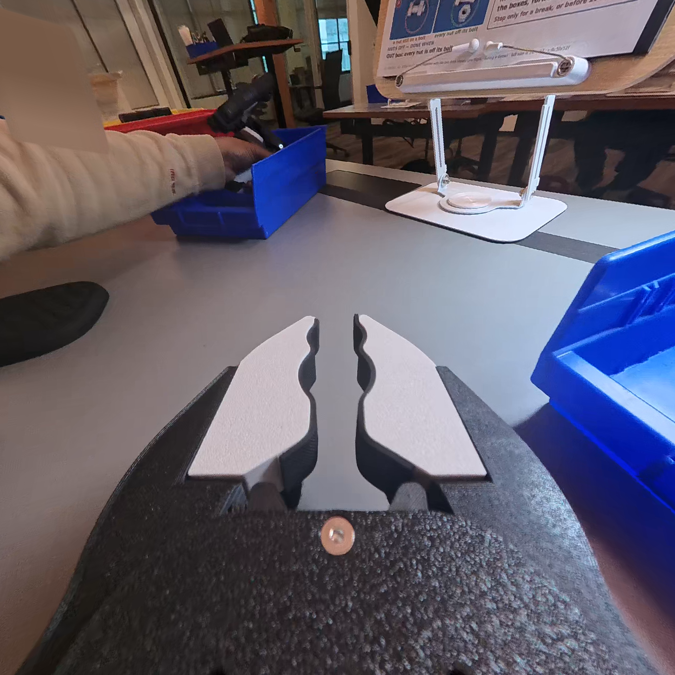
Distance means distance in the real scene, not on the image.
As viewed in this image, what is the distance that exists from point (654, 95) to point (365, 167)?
116.5 cm

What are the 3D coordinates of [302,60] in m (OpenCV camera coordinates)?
(-0.594, -4.750, 4.858)

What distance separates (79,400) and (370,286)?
288 mm

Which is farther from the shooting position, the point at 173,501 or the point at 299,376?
the point at 299,376

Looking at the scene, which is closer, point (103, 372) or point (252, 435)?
point (252, 435)

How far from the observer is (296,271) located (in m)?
0.36

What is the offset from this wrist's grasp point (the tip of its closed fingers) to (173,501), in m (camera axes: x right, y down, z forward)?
(-0.033, 0.042, -0.086)

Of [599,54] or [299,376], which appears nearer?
[299,376]

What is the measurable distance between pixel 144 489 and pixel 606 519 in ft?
0.67

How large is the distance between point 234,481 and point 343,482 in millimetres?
124

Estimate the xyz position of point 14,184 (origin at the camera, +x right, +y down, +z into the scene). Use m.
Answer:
(-0.315, -0.150, 0.277)

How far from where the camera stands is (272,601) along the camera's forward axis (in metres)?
0.04

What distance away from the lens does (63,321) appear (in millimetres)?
296

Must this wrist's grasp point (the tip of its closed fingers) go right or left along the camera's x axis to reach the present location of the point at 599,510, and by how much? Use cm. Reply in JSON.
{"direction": "right", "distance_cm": 13.5}

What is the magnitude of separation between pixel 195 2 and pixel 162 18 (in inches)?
23.36

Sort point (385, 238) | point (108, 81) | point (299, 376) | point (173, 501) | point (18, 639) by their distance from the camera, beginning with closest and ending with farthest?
point (173, 501), point (299, 376), point (18, 639), point (385, 238), point (108, 81)

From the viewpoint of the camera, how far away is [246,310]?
1.013 feet

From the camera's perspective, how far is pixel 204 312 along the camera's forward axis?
31.4 centimetres

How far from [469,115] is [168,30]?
235.02 inches

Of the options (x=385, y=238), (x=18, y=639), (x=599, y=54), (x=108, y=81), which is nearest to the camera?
(x=18, y=639)

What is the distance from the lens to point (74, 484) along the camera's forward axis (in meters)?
0.19

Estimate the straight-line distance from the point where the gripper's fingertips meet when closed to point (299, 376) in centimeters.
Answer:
5.8

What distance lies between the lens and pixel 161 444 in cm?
7.0

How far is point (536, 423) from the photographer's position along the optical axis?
18.3 centimetres

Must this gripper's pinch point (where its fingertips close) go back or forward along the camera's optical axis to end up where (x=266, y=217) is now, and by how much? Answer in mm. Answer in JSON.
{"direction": "forward", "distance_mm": 275}

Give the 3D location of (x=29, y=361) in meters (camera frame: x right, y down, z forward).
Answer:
(-0.309, 0.025, 0.284)

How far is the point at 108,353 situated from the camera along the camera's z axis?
281mm
